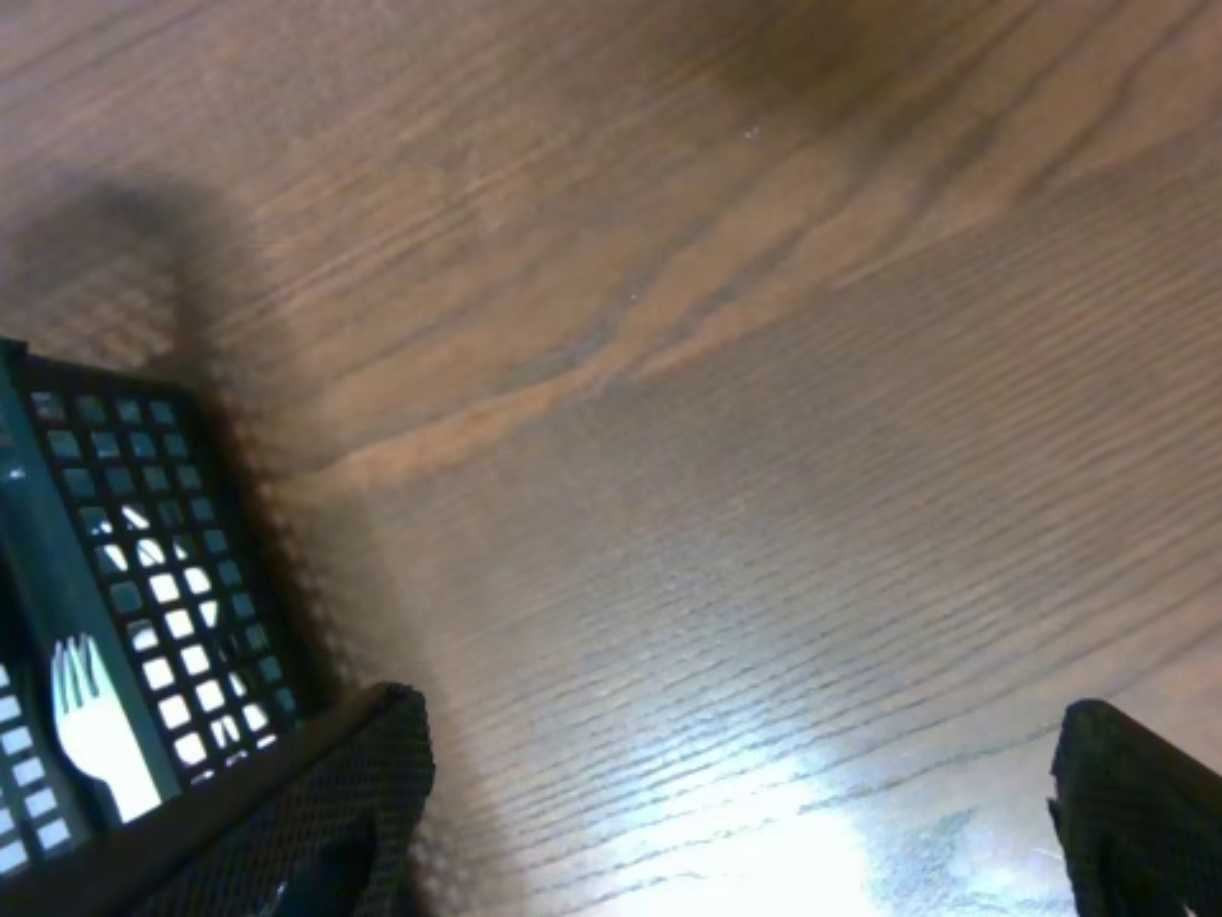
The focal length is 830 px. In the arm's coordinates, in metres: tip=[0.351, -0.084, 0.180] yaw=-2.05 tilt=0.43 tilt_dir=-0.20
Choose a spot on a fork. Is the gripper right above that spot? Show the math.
Fork: pixel (90, 717)
Spot straight below the gripper: (806, 550)
Error right in the image ≈ -0.263 m
Error up in the image ≈ -0.068 m
Image right, in the arm's axes = (cos(yaw), sin(yaw)) = (cos(-2.05), sin(-2.05)) = (-0.461, -0.887)
Image up, in the arm's axes = (-sin(yaw), cos(yaw)) = (0.887, -0.461)
Move = error right * image right + error up * image up = -0.263 * (-0.461, -0.887) + (-0.068) * (0.887, -0.461) = (0.061, 0.265) m
New position = tip + move = (0.351, -0.084) + (0.061, 0.265) = (0.412, 0.181) m
Length of the move = sqrt(0.061^2 + 0.265^2) = 0.272 m
Lined up (within 0.02 m)? 0.272 >= 0.02, so no
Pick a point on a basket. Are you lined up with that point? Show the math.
Basket: pixel (90, 536)
Spot straight below the gripper: (806, 550)
Error right in the image ≈ -0.201 m
Error up in the image ≈ 0.008 m
Image right, in the arm's axes = (cos(yaw), sin(yaw)) = (cos(-2.05), sin(-2.05)) = (-0.461, -0.887)
Image up, in the arm's axes = (-sin(yaw), cos(yaw)) = (0.887, -0.461)
Move = error right * image right + error up * image up = -0.201 * (-0.461, -0.887) + 0.008 * (0.887, -0.461) = (0.100, 0.175) m
New position = tip + move = (0.351, -0.084) + (0.100, 0.175) = (0.451, 0.091) m
Length of the move = sqrt(0.100^2 + 0.175^2) = 0.202 m
Lined up (within 0.02 m)? 0.202 >= 0.02, so no
